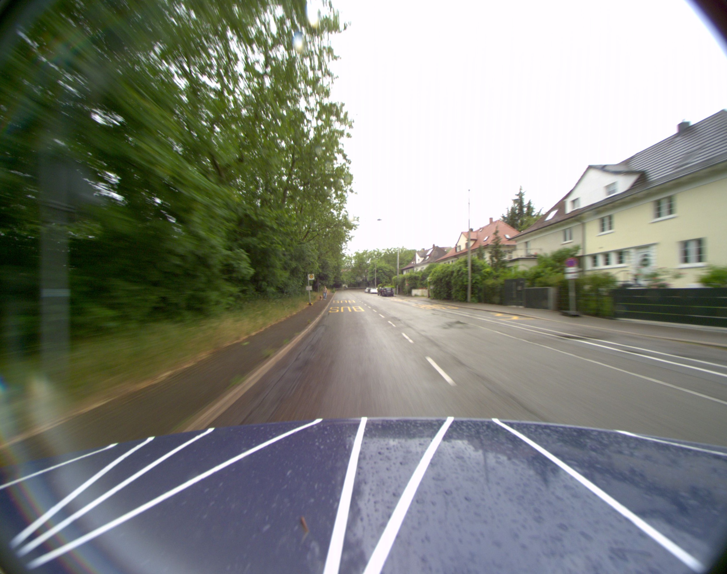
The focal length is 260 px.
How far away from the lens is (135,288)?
584 centimetres

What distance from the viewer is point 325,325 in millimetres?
11384

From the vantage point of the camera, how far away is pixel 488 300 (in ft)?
64.6

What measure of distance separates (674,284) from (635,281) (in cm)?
172

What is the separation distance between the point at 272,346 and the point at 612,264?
2401 cm

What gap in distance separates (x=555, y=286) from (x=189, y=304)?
17040 millimetres

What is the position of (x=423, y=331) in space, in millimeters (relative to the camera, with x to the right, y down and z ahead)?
(2151, 1547, 9405)

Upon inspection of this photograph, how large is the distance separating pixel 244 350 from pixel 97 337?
2.80 m

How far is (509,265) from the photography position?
28.1m

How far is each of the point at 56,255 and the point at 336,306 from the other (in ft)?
58.1

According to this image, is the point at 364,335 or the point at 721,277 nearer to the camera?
the point at 364,335

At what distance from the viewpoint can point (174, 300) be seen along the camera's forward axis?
6.86 meters

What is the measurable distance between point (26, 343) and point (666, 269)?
26547mm

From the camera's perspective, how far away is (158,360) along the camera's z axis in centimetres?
478

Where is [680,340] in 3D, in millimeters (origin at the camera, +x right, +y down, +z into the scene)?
(8670, 1408, 7025)

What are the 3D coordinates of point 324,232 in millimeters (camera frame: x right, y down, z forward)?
(-5002, -7122, 31833)

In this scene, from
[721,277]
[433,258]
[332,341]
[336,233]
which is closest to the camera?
[332,341]

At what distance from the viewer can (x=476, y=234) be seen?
44.6 meters

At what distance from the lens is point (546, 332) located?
29.1 feet

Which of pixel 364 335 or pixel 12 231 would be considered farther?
pixel 364 335

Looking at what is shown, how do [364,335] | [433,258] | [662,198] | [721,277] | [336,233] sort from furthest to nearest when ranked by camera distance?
1. [433,258]
2. [336,233]
3. [662,198]
4. [721,277]
5. [364,335]

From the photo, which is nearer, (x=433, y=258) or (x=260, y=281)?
(x=260, y=281)

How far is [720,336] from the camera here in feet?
24.2
